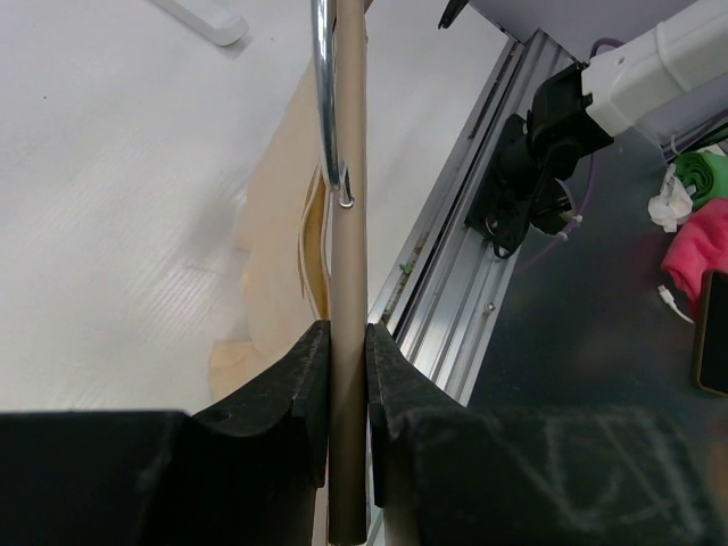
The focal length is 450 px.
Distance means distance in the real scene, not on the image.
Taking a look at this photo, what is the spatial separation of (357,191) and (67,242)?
0.315m

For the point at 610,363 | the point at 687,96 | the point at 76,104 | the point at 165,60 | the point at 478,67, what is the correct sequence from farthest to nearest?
the point at 687,96
the point at 478,67
the point at 610,363
the point at 165,60
the point at 76,104

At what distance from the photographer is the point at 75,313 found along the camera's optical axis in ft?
1.106

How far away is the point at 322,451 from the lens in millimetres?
110

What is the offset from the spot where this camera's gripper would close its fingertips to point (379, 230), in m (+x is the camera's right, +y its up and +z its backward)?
(0.018, 0.068, -0.319)

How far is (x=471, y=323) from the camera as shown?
0.476 meters

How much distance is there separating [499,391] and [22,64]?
1.755ft

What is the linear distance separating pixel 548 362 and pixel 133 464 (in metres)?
0.526

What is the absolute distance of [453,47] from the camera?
1.990 ft

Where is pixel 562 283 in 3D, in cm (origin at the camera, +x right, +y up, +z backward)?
(24.1, -0.5, -54.7)

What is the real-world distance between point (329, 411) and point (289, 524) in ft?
0.156

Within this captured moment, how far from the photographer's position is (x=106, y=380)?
33.2 cm

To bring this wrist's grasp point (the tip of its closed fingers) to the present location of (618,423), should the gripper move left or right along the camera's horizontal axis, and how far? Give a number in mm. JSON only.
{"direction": "right", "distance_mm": 25}

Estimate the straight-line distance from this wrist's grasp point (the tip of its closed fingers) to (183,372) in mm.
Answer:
255

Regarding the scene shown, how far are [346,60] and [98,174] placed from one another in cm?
31.0

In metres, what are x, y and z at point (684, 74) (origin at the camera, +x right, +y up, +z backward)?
(0.261, 0.169, -0.363)

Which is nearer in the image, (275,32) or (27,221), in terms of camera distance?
(27,221)

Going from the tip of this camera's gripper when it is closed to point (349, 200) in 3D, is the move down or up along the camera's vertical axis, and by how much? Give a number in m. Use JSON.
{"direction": "up", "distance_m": 0.040}

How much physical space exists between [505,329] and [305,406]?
17.48 inches

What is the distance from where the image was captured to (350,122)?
147 millimetres

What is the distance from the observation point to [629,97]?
0.392 m

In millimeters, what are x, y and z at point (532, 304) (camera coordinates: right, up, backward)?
(194, -29, -519)

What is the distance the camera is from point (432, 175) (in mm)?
520

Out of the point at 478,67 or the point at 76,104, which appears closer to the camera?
the point at 76,104

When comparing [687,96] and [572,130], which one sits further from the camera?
[687,96]

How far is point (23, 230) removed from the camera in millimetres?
340

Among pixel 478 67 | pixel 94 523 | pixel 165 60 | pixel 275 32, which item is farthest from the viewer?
pixel 478 67
